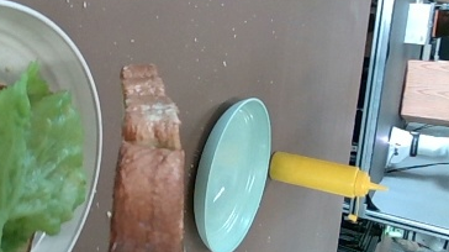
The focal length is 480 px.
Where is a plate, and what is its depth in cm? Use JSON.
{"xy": [232, 173], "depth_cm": 63.1}
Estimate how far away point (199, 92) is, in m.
0.529
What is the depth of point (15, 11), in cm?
27.5
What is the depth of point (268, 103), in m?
0.738
